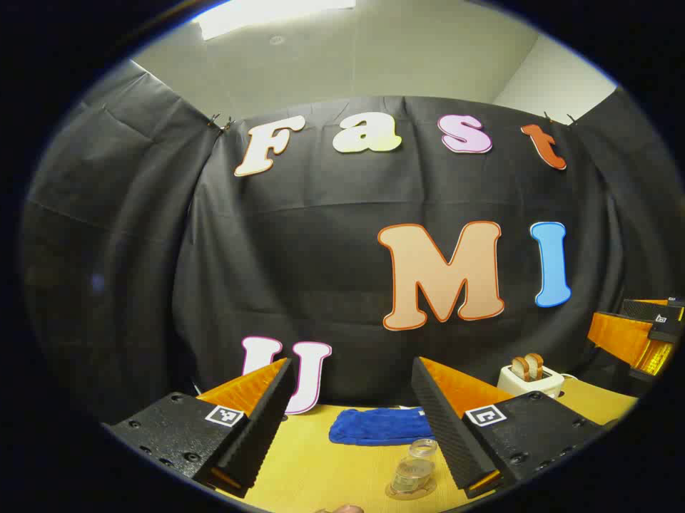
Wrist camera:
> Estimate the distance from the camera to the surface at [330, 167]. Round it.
68 cm
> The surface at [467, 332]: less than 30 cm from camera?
no
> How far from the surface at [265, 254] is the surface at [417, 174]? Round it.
53 cm
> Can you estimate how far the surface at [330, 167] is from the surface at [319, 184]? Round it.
8 cm
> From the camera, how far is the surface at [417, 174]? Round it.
61 cm
